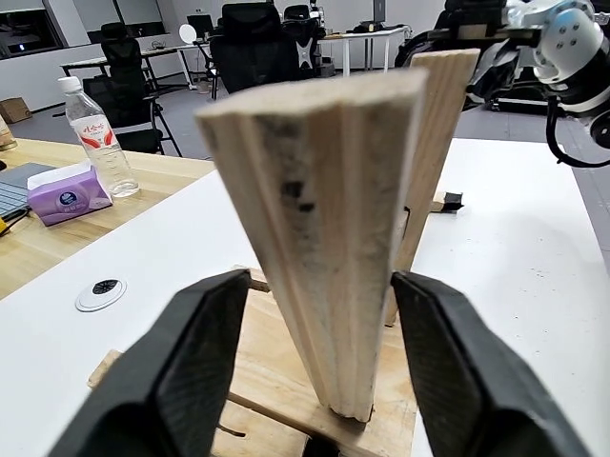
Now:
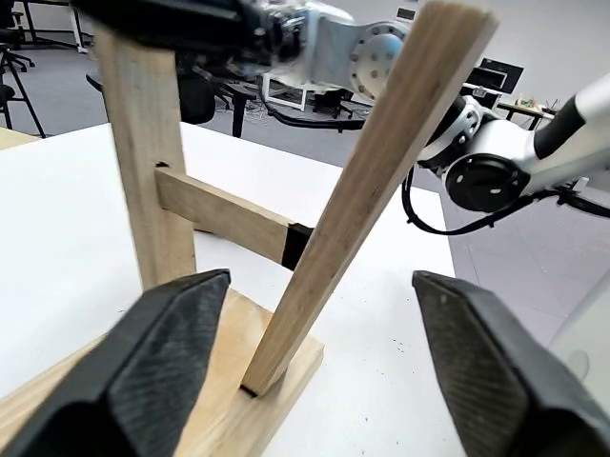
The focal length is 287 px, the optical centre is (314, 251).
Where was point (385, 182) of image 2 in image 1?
moved
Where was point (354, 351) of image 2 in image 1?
[499, 274]
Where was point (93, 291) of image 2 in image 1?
hidden
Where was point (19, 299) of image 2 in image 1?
hidden
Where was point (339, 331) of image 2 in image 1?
[483, 262]
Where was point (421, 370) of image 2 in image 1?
[565, 285]
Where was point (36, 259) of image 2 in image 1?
hidden
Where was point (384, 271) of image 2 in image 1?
[516, 217]
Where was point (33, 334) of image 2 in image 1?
hidden
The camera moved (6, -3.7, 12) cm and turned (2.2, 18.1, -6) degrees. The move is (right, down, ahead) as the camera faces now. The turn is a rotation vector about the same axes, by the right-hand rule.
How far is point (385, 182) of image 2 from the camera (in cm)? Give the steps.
In image 1: it moved, so can't triangulate
Estimated depth ~ 10.0 cm
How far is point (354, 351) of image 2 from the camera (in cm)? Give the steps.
In image 1: (499, 274)
Lens distortion: small
With the camera's turn undone = (499, 274) rotated by (-2.2, -18.1, 6) degrees = (387, 294)
Disparity in y = 294 - 351 = -57 px
Pixels from centre = 294 - 251 = 43 px
Depth = (focal length * move down - pixels from centre * move ahead) / disparity = (287 * (-3.7) - 43 * 12) / (-57) = (-1061.9 - 516) / (-57) = -1577.9 / (-57) = 27.7 cm
